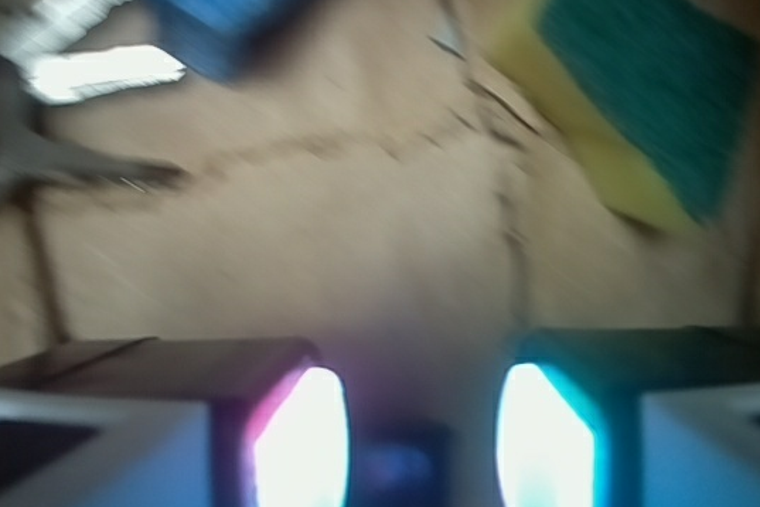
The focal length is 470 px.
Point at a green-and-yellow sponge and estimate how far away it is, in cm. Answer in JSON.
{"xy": [640, 77], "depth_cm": 8.9}
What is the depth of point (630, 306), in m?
0.116
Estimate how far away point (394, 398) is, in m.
0.106
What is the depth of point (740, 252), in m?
0.118
